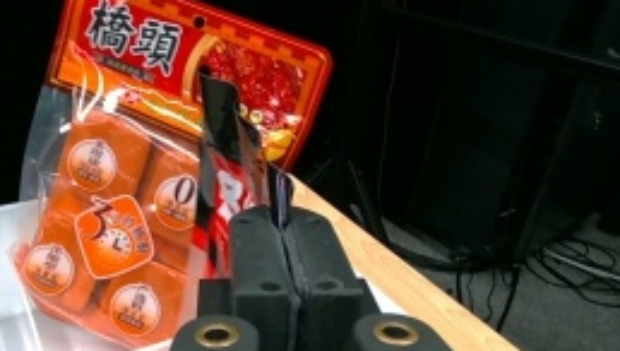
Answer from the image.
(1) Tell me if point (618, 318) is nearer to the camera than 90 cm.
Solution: No.
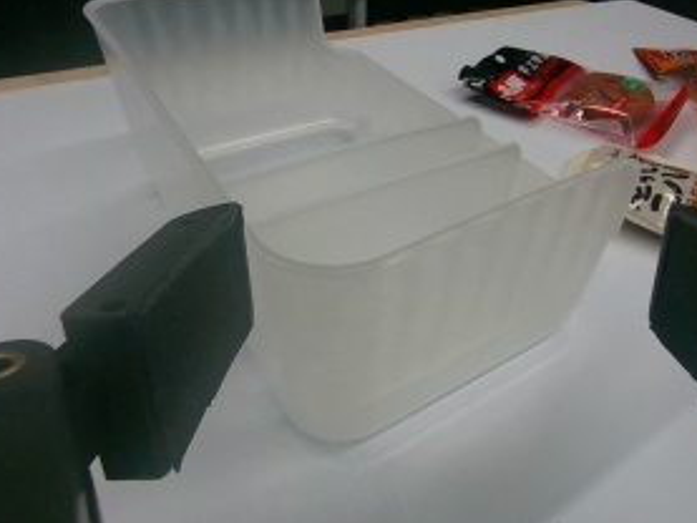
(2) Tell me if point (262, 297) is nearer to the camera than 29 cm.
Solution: Yes.
